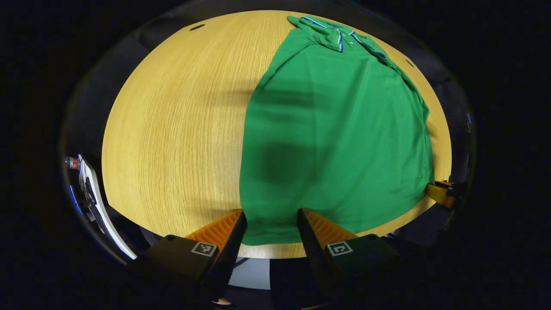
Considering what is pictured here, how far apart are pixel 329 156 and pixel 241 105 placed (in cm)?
11.6

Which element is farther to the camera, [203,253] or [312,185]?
[312,185]

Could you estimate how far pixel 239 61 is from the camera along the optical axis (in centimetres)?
14.3

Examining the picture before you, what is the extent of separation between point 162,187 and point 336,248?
196mm

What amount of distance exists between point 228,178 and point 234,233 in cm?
6.4

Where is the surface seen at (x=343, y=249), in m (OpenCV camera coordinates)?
(0.045, 0.067, 0.061)

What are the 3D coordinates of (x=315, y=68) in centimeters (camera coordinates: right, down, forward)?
(5.6, -13.8, 14.3)

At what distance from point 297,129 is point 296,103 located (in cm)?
3.4

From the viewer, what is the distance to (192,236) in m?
0.079

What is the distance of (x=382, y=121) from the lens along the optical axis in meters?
0.140

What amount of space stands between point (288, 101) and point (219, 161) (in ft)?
0.340

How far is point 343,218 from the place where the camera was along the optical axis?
0.138 m

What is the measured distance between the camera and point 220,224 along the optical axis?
4.17 inches

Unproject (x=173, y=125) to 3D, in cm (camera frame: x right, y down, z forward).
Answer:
(-12.5, -4.5, 13.3)

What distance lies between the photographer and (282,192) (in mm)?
138

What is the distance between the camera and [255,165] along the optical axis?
138 millimetres

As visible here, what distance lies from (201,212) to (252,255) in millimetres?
97

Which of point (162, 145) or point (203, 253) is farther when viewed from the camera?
point (162, 145)

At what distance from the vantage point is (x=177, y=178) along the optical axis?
0.430 ft

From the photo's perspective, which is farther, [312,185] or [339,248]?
[312,185]

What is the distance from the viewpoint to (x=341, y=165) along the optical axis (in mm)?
140
